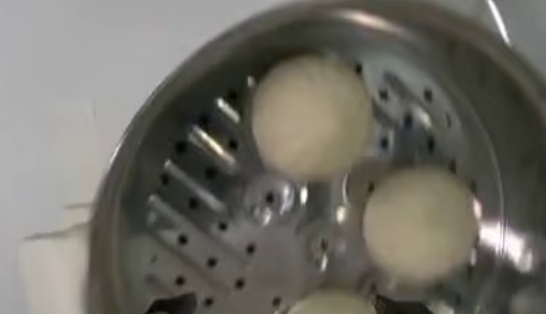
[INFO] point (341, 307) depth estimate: 31.3 cm.
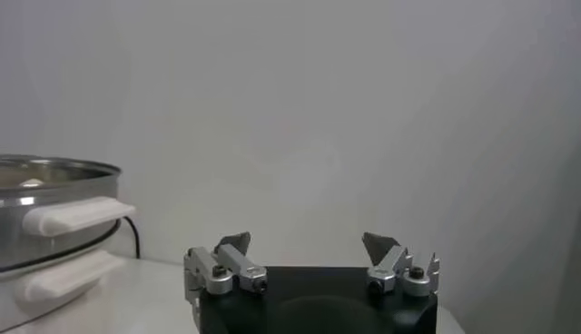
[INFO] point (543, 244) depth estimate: 54.1 cm.
